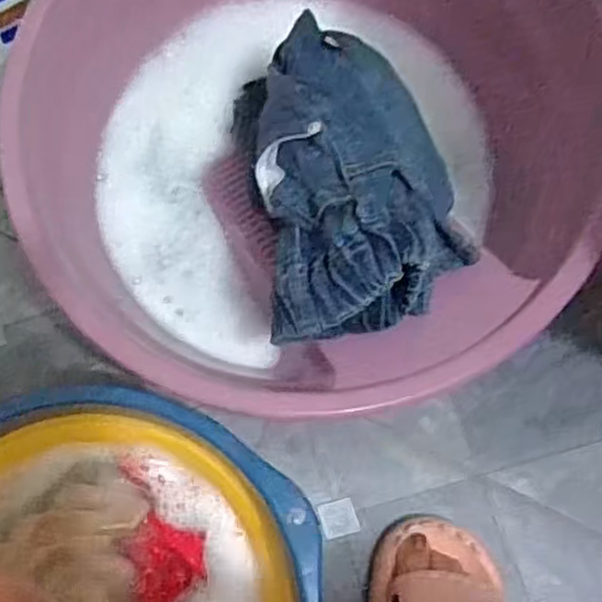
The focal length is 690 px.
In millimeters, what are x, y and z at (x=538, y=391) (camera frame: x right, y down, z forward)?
(221, 94, 726)

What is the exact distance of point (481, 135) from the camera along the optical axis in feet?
2.472

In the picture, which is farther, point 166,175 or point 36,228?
point 166,175

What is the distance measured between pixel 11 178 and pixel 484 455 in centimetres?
50.7

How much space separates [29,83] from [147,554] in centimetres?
41.7

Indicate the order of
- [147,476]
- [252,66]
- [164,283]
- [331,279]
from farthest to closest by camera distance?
[252,66] → [164,283] → [147,476] → [331,279]

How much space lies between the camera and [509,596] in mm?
675

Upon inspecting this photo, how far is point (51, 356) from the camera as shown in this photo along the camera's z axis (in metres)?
0.663

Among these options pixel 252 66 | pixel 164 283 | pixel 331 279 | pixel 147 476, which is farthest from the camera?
pixel 252 66

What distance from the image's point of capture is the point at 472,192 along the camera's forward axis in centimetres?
74.8

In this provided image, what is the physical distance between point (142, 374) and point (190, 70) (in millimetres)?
343

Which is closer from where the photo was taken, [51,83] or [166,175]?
[51,83]

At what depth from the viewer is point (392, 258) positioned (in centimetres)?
51.4

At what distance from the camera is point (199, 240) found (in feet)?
2.238

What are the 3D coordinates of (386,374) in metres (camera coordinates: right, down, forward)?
(0.063, 0.060, 0.566)

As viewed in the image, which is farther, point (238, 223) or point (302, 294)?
point (238, 223)

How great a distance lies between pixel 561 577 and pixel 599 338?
0.232 metres

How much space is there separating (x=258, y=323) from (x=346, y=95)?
7.89 inches

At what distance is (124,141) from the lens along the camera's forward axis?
705 mm

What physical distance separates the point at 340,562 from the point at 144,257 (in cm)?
34.9

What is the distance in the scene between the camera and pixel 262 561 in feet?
1.821

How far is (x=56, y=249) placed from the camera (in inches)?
22.41

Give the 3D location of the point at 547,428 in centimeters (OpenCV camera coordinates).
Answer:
(23.1, 12.9, 72.3)
